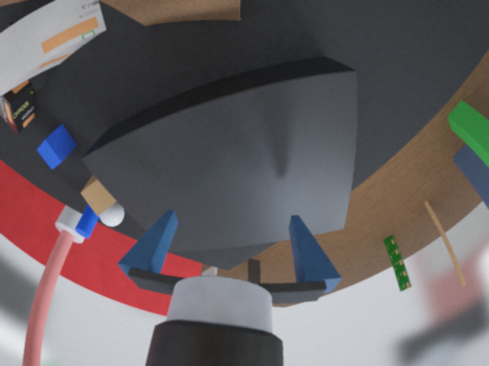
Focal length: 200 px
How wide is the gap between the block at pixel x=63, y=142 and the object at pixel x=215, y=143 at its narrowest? 0.075 m
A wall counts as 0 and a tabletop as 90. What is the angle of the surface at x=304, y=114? 90 degrees
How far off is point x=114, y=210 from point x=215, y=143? 0.218 m
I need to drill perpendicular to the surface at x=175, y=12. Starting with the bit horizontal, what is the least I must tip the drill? 19 degrees
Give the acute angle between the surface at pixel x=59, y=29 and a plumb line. 41 degrees
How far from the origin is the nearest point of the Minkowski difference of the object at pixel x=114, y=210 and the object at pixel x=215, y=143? 0.070 m
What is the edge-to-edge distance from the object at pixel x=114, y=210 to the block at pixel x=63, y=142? 0.093 m
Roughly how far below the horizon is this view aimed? 46 degrees
